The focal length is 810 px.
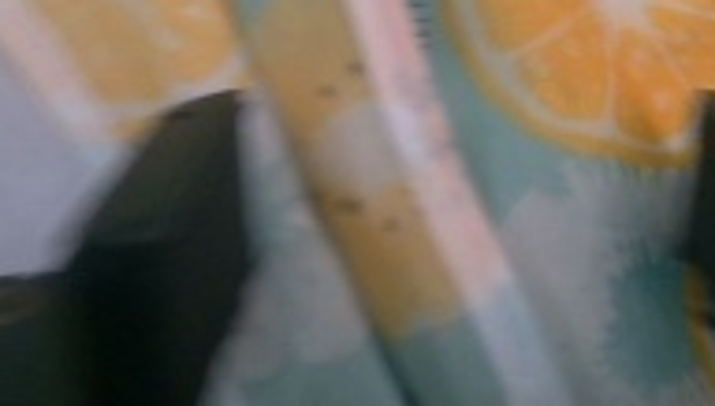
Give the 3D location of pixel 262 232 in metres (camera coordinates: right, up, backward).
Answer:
(-0.012, -0.003, -0.103)

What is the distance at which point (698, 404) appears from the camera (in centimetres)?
9.8

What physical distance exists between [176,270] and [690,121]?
0.070 meters

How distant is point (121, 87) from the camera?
0.109 meters

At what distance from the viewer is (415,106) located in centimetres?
10.7

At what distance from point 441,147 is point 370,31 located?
1.9cm

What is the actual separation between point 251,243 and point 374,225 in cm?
1.6

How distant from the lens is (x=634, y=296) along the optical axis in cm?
10.1

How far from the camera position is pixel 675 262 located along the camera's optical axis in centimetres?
10.1

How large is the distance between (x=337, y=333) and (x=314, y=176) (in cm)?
2.0

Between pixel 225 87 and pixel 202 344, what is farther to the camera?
pixel 225 87

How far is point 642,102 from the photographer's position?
10.5 cm

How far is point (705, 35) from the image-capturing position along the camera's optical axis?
0.349ft

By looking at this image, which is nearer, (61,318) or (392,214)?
(61,318)

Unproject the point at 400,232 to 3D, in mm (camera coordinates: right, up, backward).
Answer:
(6, -4, -103)

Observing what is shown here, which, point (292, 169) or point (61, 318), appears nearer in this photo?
point (61, 318)

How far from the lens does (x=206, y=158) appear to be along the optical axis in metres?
0.077

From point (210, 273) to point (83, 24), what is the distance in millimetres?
53

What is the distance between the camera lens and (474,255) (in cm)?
10.3

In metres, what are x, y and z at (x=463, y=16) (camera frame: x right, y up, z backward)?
(0.015, 0.026, -0.109)

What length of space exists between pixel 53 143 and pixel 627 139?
2.98 inches
